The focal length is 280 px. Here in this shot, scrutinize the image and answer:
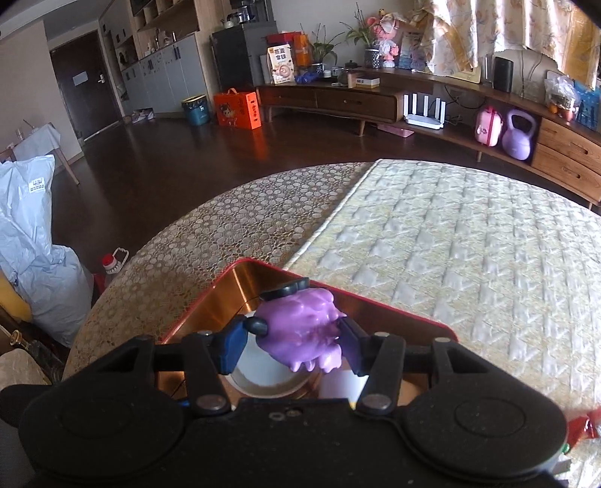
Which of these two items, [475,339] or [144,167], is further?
[144,167]

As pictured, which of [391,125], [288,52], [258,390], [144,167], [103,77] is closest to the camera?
[258,390]

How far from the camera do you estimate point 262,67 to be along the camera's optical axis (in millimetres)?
1805

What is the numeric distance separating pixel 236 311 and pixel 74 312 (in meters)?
0.733

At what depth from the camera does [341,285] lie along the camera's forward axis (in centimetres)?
27.0

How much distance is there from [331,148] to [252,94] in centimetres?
83.8

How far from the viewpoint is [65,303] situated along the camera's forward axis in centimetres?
60.8

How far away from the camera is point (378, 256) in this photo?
11.41 inches

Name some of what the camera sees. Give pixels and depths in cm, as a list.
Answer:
- tin (262,382): 18.0 cm
- long wooden sideboard (376,98): 140.9 cm
- tray (376,306): 17.9 cm
- quilted cream mat (451,240): 29.2 cm

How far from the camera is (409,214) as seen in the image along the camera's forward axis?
33.4 centimetres

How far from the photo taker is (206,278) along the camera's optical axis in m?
0.305

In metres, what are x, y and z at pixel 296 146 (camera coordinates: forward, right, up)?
(1.686, 0.008, 0.701)

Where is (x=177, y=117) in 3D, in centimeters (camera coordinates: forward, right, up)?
(287.7, -142.4, 168.7)

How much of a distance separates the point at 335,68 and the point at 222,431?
2.100 metres

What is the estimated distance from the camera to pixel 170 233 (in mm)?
379

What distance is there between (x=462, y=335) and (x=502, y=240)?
159mm

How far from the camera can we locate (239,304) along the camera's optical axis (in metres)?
0.242

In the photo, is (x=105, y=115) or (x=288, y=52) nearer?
(x=288, y=52)
